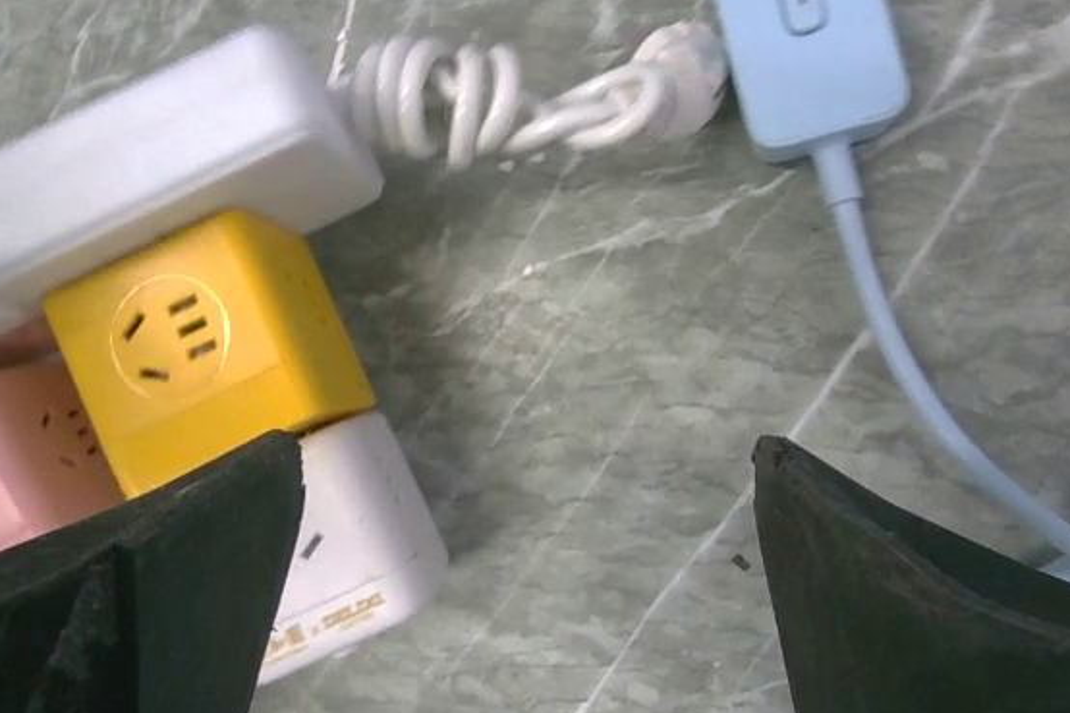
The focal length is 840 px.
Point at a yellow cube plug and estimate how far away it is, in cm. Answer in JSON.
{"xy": [201, 333], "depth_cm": 21.4}
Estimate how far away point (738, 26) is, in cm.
23.6
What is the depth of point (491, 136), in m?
0.23
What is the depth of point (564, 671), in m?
0.27
